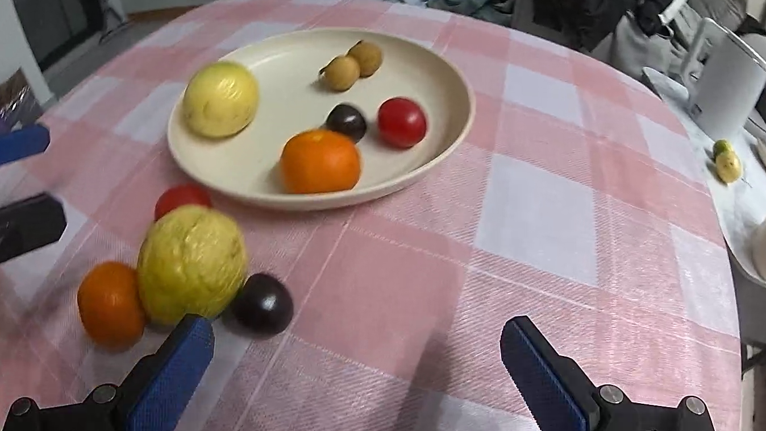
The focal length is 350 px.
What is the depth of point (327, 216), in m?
0.18
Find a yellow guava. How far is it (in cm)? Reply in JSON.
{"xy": [220, 99], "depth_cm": 19.4}
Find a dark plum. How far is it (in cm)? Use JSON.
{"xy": [263, 304], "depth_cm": 13.3}
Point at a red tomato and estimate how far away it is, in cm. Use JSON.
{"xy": [402, 122], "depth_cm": 19.6}
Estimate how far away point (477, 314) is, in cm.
15.0
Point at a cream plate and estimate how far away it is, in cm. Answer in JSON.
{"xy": [455, 81], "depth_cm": 22.6}
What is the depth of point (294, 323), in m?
0.15
